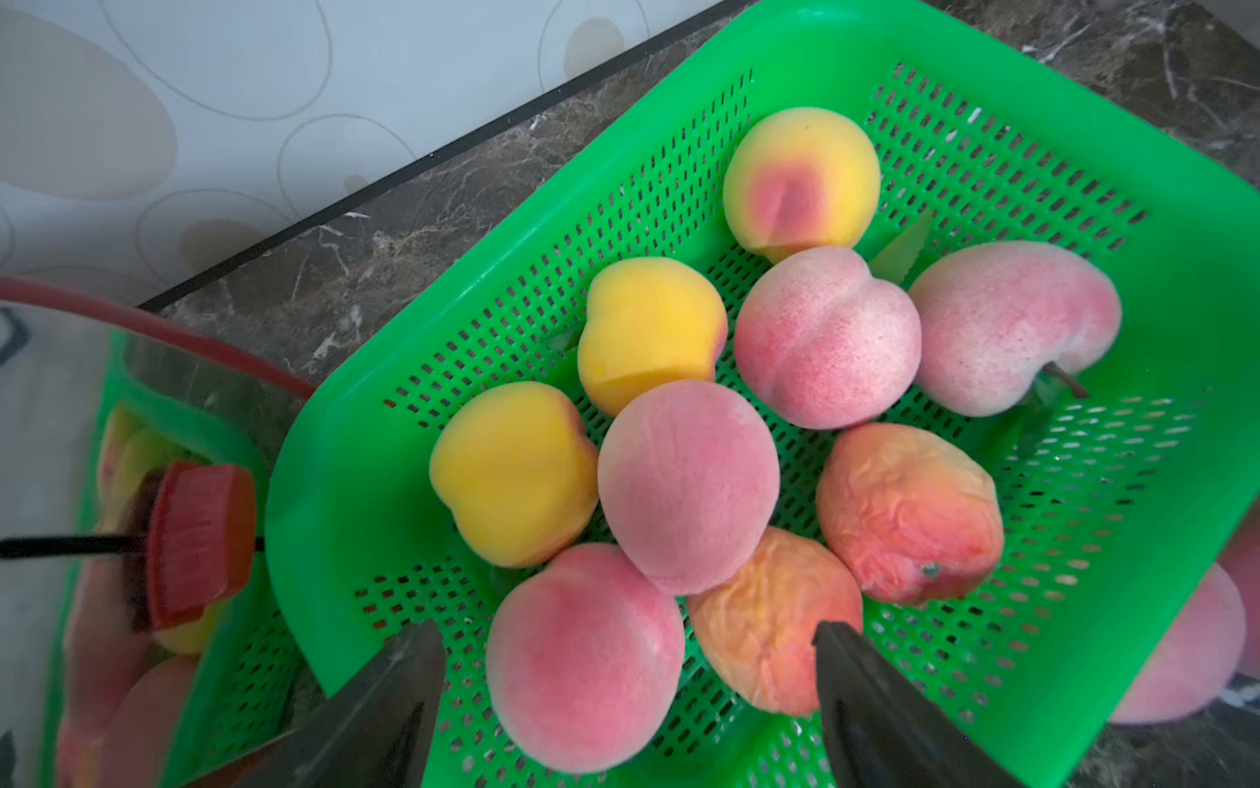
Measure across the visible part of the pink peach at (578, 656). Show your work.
Physical size ≈ 7.3 cm
Edge pixels: (510, 593), (657, 729)
Apparent size = √((657 - 510)² + (729 - 593)²) = 200 px
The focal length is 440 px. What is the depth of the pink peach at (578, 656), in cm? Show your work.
Distance = focal length · physical size / apparent size = 440 · 7.3 / 200 = 16.1 cm
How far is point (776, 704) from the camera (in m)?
0.176
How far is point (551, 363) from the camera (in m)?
0.257
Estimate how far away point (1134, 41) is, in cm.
31.7
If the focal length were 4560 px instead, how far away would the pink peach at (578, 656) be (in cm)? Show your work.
Distance = focal length · physical size / apparent size = 4560 · 7.3 / 200 = 166.4 cm
